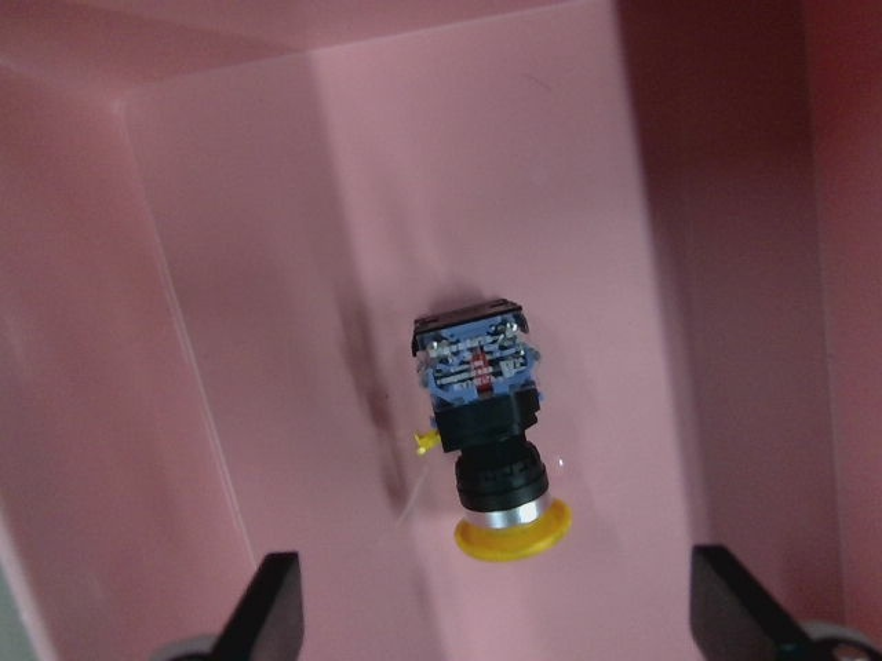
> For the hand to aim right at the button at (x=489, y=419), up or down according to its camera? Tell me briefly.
Up, as the camera sees it.
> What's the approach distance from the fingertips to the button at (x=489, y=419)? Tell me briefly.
About 3.3 cm along the axis.
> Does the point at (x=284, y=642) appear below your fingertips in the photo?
Yes.
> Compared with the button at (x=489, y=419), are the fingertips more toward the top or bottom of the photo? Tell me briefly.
The fingertips are nearer the bottom of the photo than the button at (x=489, y=419).
